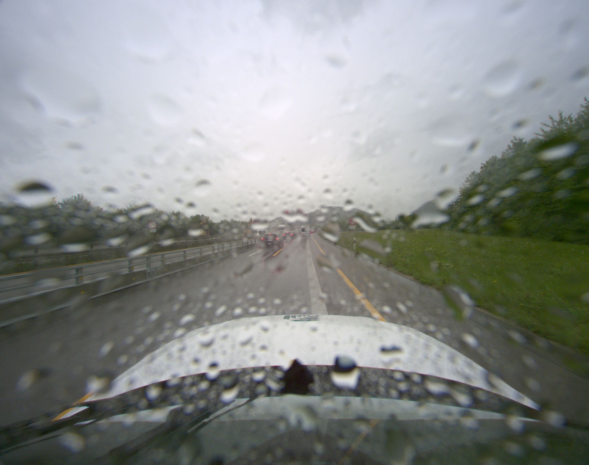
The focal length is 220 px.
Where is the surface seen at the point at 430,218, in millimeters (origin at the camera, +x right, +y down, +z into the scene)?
(42270, -4140, 70726)

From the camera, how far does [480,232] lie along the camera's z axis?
31.4 m

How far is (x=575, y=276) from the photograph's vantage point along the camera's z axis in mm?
6832

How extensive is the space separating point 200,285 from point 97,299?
12.5 ft

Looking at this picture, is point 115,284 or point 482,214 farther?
point 482,214

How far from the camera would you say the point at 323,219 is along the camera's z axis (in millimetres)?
20854

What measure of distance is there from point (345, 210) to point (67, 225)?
42.2 m

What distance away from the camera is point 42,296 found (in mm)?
4410

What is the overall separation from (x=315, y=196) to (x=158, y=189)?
566 inches

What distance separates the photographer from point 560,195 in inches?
653

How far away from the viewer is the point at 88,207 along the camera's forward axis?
3952 cm

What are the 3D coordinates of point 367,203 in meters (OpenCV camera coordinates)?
(6.19, -2.51, 19.96)

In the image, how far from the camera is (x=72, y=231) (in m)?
35.1

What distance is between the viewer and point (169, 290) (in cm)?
847

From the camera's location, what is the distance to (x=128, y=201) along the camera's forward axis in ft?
62.9

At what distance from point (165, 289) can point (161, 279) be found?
38 cm

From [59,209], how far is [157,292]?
42.3 meters

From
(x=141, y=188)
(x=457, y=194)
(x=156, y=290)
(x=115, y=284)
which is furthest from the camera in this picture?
(x=457, y=194)

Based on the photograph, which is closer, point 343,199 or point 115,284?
point 115,284

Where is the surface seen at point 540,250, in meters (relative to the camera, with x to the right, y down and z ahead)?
(14.59, 1.15, 13.30)

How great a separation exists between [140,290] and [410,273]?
8812 mm

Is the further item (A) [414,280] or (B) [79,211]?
(B) [79,211]

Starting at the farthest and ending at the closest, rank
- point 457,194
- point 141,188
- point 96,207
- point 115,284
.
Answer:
point 457,194, point 96,207, point 141,188, point 115,284
